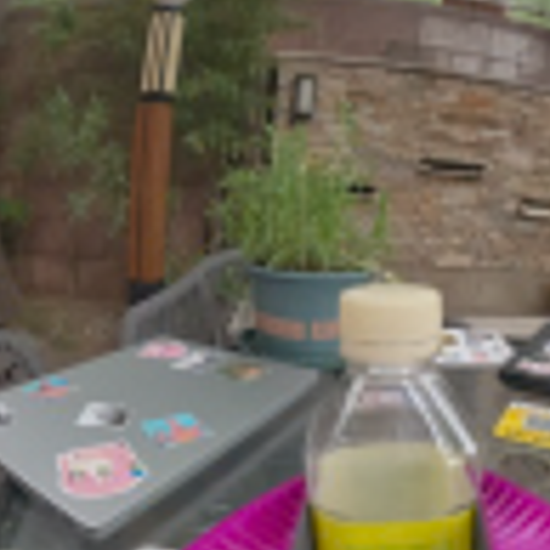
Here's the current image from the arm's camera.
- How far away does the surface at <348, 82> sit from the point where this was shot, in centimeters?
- roughly 320.9 cm
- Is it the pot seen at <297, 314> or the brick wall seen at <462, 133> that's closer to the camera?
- the pot
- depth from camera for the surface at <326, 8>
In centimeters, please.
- roughly 318.8 cm
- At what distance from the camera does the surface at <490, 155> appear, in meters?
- roughly 3.256 m
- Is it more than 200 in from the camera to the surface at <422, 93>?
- no
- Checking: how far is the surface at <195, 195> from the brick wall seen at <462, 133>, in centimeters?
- roughly 189.2 cm
